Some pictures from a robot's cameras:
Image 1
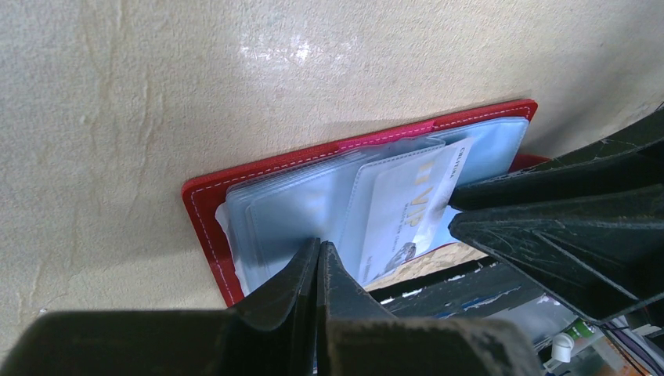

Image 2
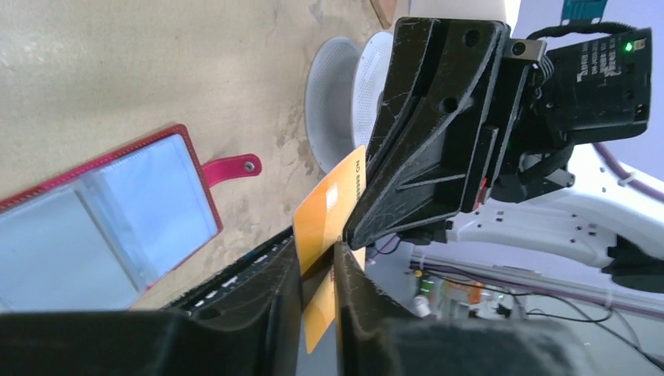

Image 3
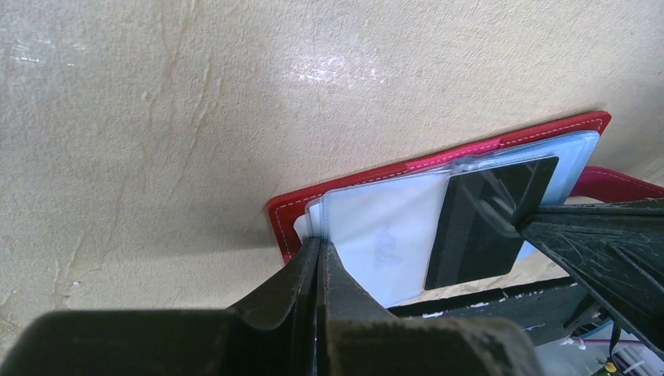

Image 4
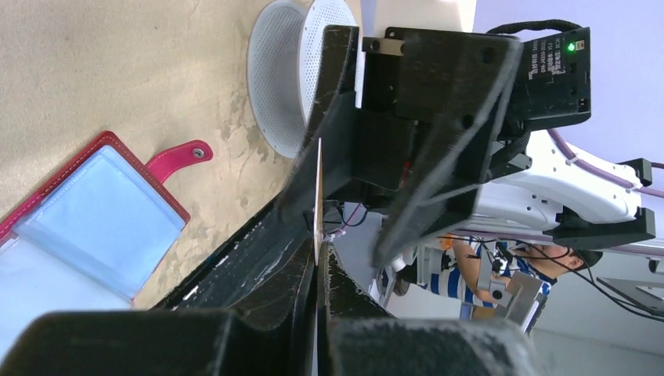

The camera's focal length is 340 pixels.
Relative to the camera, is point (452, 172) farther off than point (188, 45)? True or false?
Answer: False.
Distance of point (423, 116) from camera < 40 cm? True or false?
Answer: True.
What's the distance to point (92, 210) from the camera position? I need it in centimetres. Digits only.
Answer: 21.8
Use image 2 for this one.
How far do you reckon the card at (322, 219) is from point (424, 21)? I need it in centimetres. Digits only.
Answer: 11.7
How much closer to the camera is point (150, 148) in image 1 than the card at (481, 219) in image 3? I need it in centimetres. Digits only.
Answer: 6.7
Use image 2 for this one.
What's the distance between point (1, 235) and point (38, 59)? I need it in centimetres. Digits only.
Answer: 9.7
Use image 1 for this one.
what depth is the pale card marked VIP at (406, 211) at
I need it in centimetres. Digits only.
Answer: 16.0
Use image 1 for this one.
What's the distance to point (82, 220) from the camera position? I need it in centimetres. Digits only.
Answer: 10.6
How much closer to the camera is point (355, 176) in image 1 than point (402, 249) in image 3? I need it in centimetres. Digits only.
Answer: 3.4
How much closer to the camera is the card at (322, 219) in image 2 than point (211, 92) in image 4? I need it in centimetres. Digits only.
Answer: 18.9
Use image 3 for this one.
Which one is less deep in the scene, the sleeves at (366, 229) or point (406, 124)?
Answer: point (406, 124)
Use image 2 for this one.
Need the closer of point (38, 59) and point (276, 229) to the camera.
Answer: point (38, 59)
